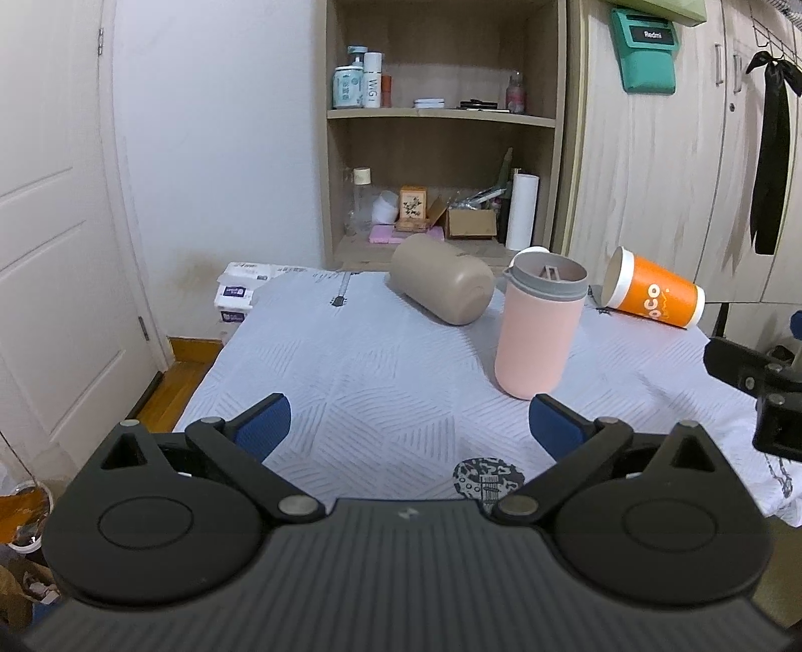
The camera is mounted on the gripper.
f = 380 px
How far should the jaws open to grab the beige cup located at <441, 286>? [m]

0.074 m.

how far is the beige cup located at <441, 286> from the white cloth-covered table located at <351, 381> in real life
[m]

0.132 m.

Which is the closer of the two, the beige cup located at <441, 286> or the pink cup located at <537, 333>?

The pink cup.

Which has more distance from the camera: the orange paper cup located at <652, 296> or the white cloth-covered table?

The orange paper cup.

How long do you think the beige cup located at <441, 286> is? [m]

0.122 m.

